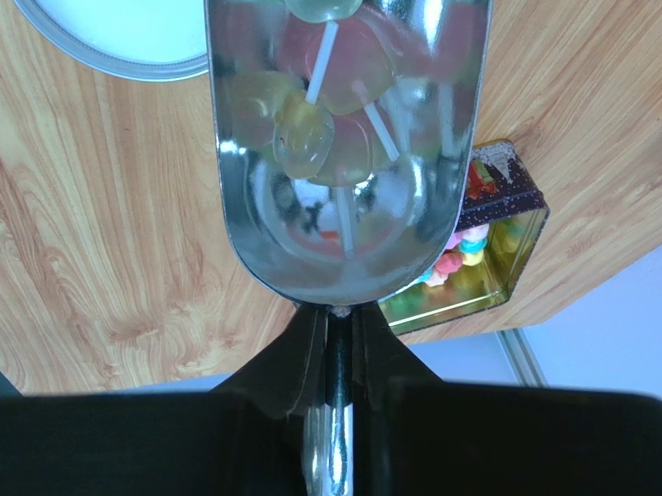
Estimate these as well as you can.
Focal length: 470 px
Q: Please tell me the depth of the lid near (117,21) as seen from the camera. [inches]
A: 6.9 inches
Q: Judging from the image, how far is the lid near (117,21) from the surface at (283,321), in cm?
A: 34.4 centimeters
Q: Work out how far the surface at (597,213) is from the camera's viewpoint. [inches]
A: 17.1 inches
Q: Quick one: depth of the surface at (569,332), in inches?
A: 27.3 inches
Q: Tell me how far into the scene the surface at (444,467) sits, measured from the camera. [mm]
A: 30 millimeters
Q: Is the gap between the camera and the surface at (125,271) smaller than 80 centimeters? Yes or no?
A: Yes
